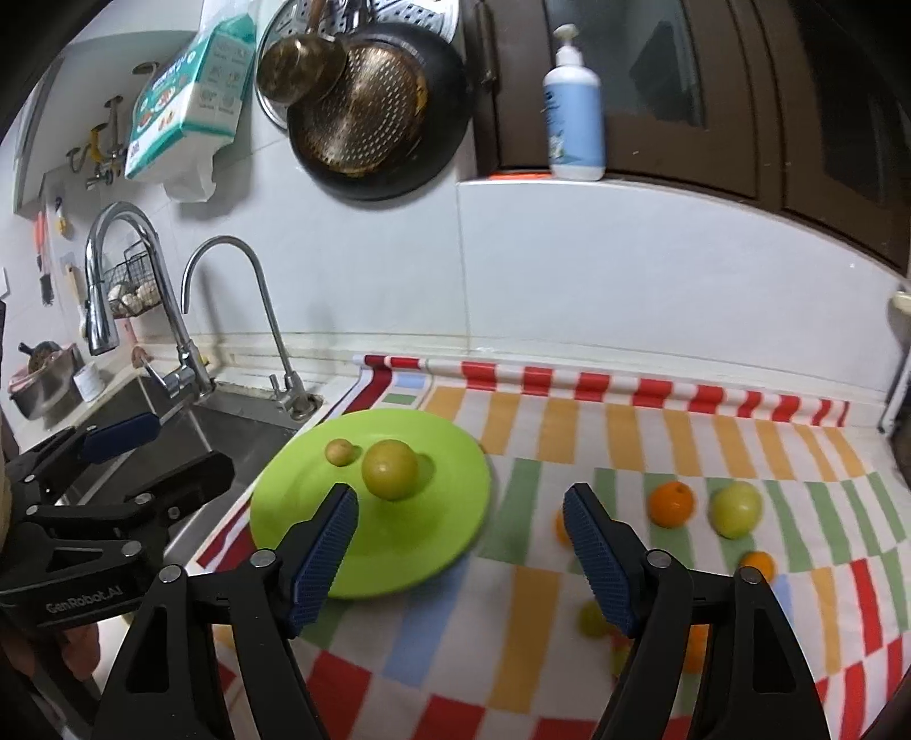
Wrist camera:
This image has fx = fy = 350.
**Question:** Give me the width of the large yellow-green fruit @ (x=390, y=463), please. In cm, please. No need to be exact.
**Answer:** about 5 cm

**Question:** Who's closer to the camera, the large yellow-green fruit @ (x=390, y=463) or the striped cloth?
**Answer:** the striped cloth

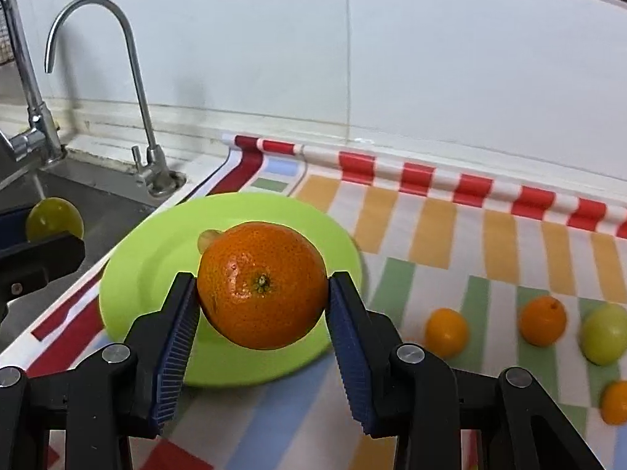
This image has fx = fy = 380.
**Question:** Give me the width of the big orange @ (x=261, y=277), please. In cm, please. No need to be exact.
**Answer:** about 4 cm

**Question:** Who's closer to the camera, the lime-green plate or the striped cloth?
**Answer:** the striped cloth

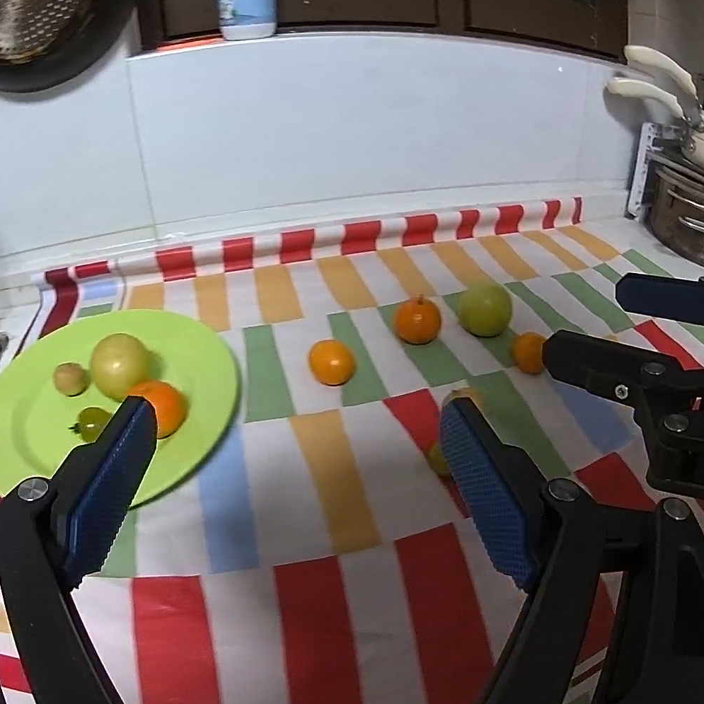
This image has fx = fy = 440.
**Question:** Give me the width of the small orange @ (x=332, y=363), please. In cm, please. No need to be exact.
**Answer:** about 4 cm

